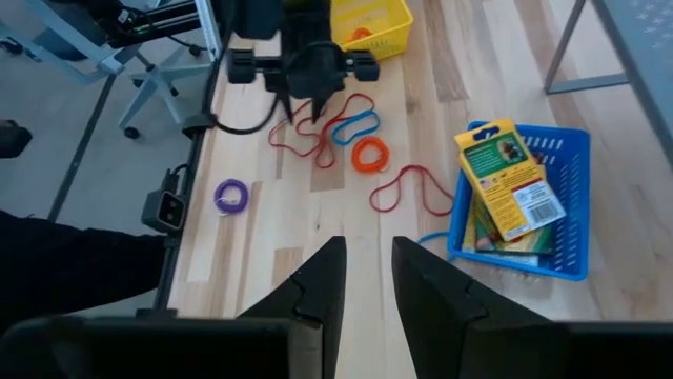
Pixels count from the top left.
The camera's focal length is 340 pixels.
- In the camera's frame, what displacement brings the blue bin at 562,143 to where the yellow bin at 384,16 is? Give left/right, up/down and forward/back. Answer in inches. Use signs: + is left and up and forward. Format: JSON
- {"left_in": 6.2, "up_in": 9.2, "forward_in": 7.9}
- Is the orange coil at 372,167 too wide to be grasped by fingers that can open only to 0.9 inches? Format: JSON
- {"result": true}
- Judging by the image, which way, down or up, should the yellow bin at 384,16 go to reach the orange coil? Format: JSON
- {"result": "down"}
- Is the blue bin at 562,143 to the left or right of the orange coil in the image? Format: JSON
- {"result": "right"}
